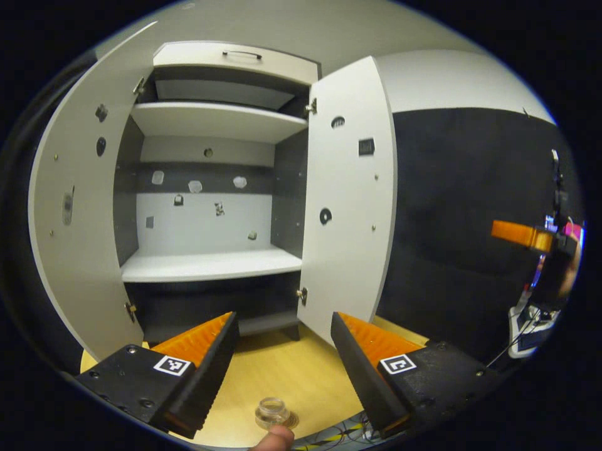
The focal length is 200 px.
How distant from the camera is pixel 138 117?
1.012 feet

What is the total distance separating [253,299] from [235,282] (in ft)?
0.372

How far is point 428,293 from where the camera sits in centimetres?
99.4

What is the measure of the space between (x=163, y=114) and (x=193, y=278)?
46.9 cm

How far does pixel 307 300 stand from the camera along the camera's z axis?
489mm

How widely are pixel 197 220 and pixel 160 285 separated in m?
0.301

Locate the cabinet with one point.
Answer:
(210, 188)

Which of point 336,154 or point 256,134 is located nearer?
point 336,154

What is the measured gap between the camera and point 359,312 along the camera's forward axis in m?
0.339

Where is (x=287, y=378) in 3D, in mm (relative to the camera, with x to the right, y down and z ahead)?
(-24, 467, 388)

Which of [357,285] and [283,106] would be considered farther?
[283,106]

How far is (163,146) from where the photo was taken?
0.504 m

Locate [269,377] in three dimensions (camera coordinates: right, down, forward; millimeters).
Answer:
(-71, 465, 386)

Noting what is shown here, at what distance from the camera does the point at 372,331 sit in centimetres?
10.9

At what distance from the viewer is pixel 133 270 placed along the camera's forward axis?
1.083ft

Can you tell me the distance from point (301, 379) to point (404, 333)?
0.441 meters

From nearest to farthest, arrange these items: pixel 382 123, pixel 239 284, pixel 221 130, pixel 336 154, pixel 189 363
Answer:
pixel 189 363, pixel 382 123, pixel 336 154, pixel 221 130, pixel 239 284

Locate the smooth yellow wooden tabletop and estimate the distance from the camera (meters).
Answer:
(273, 369), 0.419 meters

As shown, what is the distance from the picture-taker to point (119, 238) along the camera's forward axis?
32.5 cm
